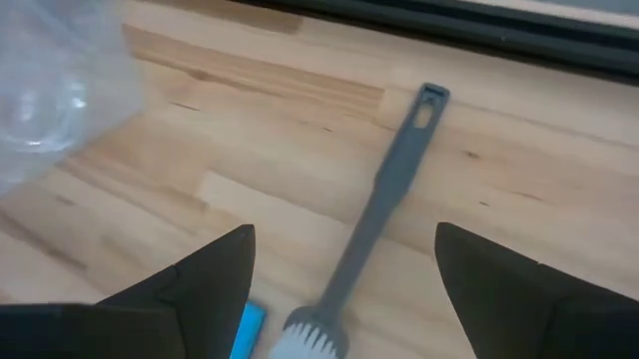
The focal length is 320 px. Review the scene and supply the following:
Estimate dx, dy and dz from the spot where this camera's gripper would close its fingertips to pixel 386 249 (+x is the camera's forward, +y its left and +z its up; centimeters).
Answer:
(9.0, -3.3, -2.4)

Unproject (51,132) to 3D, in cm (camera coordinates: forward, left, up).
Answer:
(27.4, 22.8, 4.2)

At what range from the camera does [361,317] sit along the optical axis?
0.197m

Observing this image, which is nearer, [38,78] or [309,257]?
[309,257]

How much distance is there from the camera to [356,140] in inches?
8.45

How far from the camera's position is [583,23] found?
177 millimetres

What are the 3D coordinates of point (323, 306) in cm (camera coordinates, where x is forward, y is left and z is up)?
(18.1, -0.4, -7.0)

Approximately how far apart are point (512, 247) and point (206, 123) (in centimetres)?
22.2

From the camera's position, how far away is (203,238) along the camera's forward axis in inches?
9.17

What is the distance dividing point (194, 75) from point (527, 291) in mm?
261

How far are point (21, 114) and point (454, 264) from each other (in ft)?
1.210

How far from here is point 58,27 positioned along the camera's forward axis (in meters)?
0.300

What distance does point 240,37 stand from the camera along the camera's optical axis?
0.251 metres

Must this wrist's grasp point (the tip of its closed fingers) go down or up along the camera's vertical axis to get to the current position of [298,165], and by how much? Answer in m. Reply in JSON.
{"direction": "up", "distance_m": 0.030}

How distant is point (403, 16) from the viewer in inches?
8.13

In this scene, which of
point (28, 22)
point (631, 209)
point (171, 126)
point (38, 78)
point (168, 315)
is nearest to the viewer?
point (168, 315)

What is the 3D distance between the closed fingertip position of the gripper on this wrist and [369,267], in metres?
0.100

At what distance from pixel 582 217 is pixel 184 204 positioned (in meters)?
0.254

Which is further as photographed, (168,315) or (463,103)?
(463,103)

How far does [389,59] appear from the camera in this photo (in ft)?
0.713

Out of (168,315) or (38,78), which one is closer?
(168,315)

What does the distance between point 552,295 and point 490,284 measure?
0.057 ft

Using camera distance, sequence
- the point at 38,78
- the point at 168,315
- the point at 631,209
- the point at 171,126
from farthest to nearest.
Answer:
the point at 38,78, the point at 171,126, the point at 631,209, the point at 168,315

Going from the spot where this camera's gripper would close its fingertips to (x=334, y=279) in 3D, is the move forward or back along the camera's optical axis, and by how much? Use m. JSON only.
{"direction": "forward", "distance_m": 0.075}

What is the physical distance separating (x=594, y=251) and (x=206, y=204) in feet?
0.787

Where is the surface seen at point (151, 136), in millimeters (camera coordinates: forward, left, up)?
(258, 133, 36)

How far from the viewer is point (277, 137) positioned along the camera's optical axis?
23.0 centimetres
